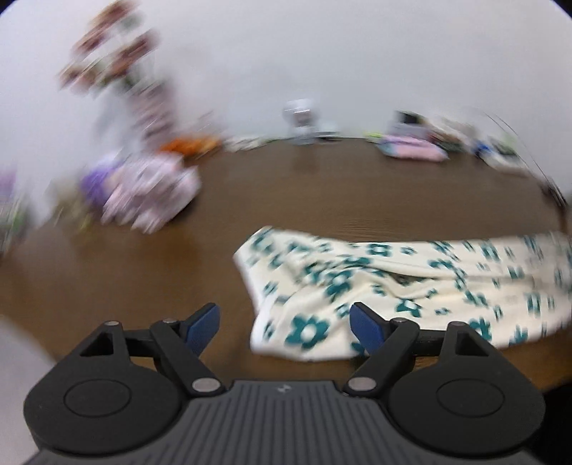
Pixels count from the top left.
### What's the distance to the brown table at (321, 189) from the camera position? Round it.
45 cm

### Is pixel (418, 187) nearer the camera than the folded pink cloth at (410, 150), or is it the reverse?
pixel (418, 187)

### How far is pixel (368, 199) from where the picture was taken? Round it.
41 cm

